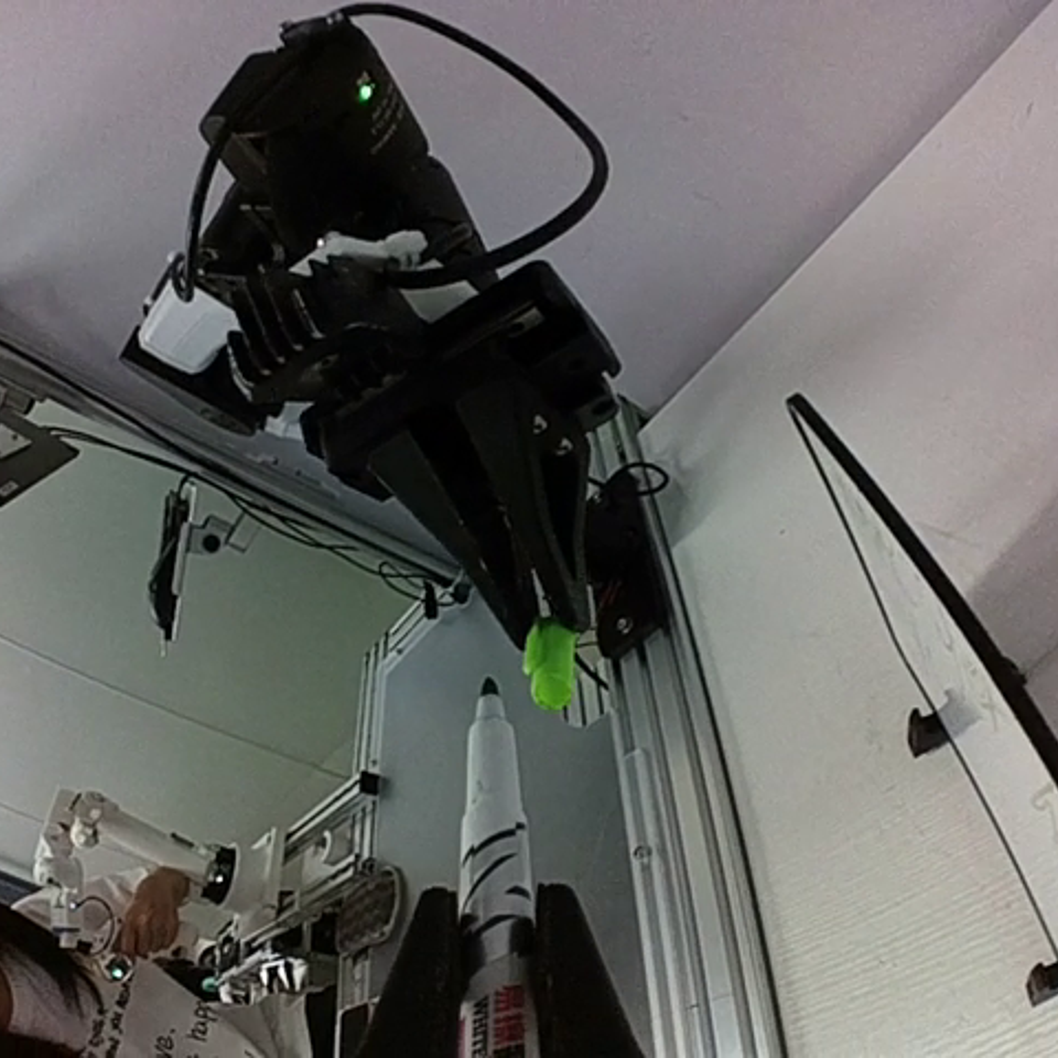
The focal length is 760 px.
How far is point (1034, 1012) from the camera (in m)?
0.246
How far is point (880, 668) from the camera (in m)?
0.426
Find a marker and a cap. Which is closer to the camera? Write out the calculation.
Marker: at (494, 816), depth ~ 10.9 cm
Cap: at (552, 662), depth ~ 21.1 cm
Depths: 10.9 < 21.1
Answer: marker
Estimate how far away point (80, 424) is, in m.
0.807
